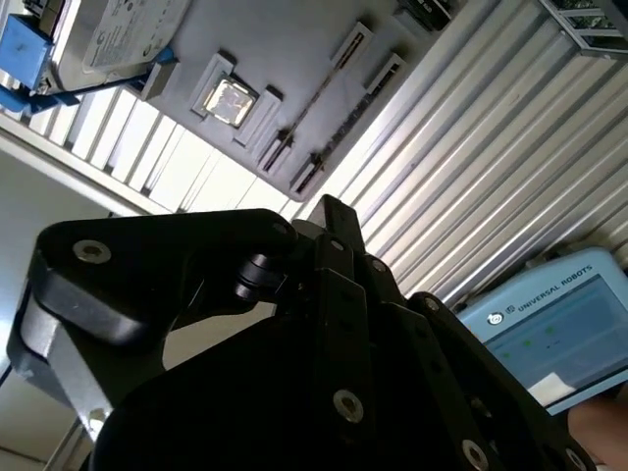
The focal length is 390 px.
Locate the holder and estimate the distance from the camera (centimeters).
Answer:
(259, 117), 33.6 centimeters

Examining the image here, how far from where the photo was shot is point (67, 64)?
198 mm

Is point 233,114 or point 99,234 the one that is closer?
point 99,234

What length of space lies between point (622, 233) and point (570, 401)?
223 millimetres

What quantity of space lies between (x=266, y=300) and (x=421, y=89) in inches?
11.37

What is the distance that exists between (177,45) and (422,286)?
13.37 inches

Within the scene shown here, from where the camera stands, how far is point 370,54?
1.038ft

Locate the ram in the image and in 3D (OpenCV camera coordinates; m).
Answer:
[345, 124], at (0.029, -0.098, 0.344)

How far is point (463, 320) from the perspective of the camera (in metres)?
0.414

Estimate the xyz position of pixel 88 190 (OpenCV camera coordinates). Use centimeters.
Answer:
(-22.5, -4.4, 38.6)

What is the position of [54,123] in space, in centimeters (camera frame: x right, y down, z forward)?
(-23.9, -10.3, 35.5)

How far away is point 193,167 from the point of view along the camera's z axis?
0.373 meters

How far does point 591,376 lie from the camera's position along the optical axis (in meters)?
0.453

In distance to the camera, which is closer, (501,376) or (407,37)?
(501,376)

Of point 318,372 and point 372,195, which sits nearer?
point 318,372

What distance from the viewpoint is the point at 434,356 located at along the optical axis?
0.283 feet

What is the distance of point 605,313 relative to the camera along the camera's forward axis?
1.330ft

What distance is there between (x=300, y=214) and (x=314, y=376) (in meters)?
0.335

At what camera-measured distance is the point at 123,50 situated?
24.3cm
